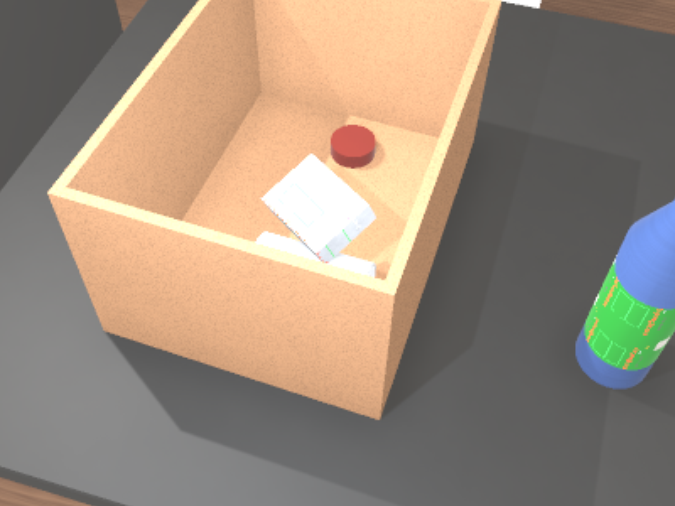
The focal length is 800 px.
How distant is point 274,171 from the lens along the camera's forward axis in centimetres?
97.2

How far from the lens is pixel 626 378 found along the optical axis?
78.9 centimetres

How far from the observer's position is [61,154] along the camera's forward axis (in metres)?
0.989

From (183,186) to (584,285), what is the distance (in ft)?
1.518

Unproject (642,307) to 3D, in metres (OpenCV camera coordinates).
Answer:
(0.267, 0.048, 0.694)

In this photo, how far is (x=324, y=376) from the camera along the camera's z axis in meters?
0.754

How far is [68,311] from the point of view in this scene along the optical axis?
0.856m

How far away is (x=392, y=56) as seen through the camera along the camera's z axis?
0.931 meters

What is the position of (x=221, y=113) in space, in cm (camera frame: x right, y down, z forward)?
(-13.8, -16.7, 94.6)

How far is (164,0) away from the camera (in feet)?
3.857

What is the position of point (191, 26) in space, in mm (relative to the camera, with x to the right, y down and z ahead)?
(-148, -231, 800)

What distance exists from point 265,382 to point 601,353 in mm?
331

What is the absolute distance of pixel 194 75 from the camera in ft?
2.765

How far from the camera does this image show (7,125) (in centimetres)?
123.4
